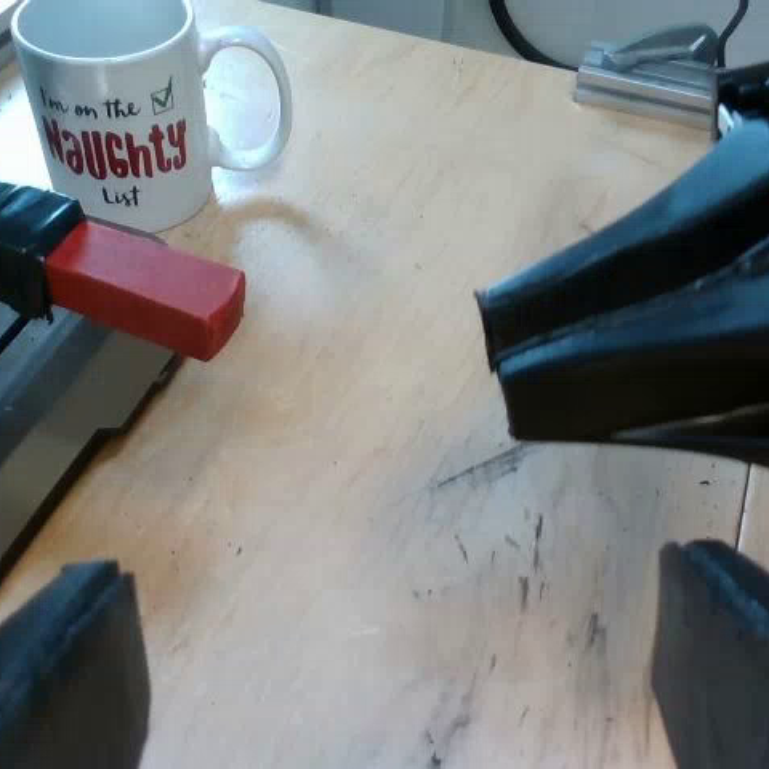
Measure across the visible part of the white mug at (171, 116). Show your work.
True size: about 12.1 cm
Edges: (34, 116), (290, 116)
Apparent size = 290 - 34 = 256 px
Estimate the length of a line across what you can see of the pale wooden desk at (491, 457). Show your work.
True size: about 23.9 cm
Edges: (178, 374), (735, 523)
Apparent size = sqrt((735 - 178)^2 + (523 - 374)^2) = 577 px
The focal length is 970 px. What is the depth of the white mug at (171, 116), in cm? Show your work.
Distance from the camera = focal length * true size / apparent size = 970 * 12.1 / 256 = 45.8 cm
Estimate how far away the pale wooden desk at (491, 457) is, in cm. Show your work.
Distance from the camera = focal length * true size / apparent size = 970 * 23.9 / 577 = 40.2 cm
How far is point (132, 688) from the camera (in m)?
0.12
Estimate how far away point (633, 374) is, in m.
0.20
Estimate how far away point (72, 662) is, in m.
0.10
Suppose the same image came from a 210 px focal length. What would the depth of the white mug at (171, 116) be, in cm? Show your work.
Distance from the camera = focal length * true size / apparent size = 210 * 12.1 / 256 = 9.9 cm
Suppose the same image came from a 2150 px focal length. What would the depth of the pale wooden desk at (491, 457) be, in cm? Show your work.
Distance from the camera = focal length * true size / apparent size = 2150 * 23.9 / 577 = 89.1 cm
